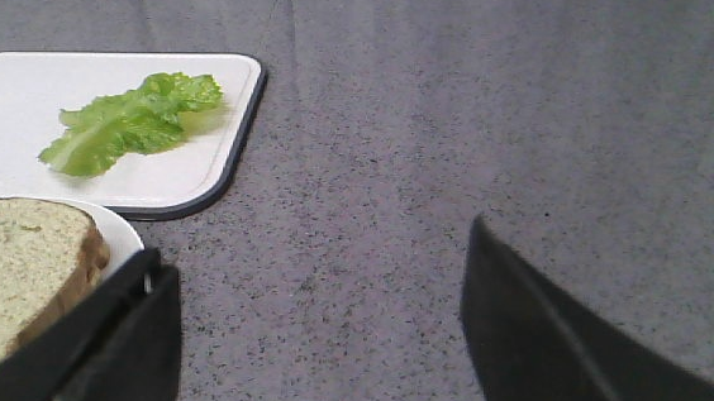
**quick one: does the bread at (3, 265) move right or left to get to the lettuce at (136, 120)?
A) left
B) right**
B) right

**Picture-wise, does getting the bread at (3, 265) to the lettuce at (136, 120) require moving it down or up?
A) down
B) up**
B) up

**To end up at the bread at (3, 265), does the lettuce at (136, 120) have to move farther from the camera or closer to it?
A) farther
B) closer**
B) closer

